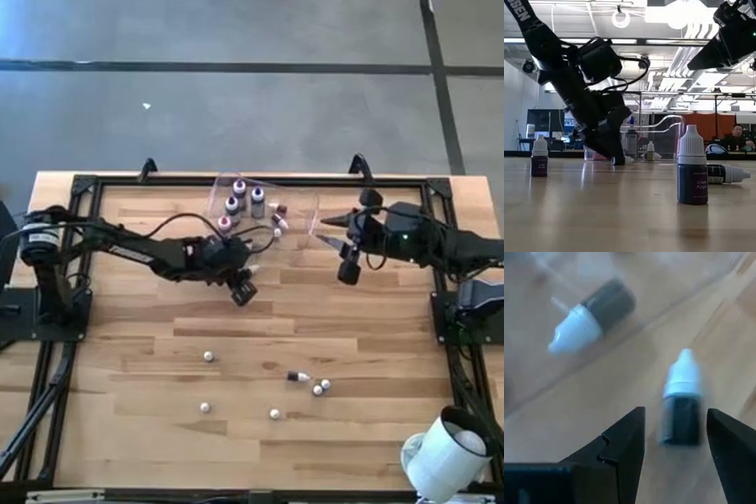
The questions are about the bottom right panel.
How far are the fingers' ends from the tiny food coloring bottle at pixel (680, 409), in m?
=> 0.005
